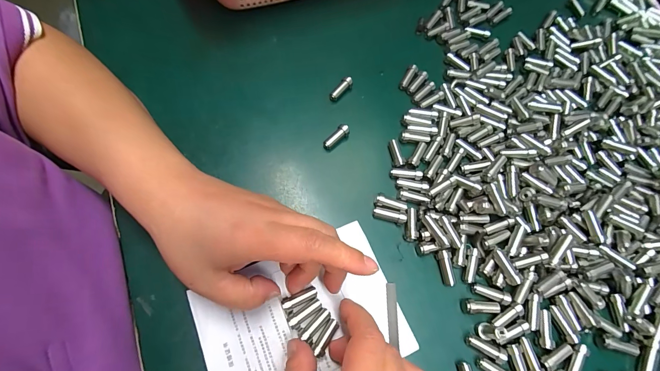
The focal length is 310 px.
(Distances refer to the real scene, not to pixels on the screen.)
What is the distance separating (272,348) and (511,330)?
6.89 inches

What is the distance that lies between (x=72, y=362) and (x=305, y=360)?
13.7 centimetres

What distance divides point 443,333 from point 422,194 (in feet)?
0.35

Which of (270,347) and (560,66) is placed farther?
(560,66)

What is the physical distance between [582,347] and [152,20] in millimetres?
506

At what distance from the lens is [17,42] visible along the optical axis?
21.7cm

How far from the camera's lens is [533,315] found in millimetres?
233

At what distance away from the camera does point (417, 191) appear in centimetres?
26.5

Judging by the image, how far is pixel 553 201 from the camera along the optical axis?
25.8 centimetres

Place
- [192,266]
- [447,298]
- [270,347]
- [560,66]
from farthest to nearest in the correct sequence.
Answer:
[560,66], [447,298], [270,347], [192,266]

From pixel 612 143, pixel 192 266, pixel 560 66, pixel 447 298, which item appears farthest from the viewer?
pixel 560 66

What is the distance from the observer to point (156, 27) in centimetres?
34.9

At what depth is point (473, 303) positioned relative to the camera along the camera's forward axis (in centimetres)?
23.4

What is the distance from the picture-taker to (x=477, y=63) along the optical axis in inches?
12.80

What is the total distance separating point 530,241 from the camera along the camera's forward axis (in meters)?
0.25

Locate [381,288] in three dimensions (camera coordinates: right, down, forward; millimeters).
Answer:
(39, 79, 238)

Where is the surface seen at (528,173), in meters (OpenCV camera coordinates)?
(0.169, -0.010, 0.265)

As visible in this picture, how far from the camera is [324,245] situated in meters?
0.18

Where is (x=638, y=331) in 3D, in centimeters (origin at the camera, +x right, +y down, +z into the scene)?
(23.4, 11.1, 23.6)

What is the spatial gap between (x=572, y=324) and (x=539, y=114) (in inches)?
7.08

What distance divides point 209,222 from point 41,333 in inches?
4.31

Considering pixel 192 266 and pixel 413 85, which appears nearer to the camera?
pixel 192 266

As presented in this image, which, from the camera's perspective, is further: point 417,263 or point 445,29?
point 445,29
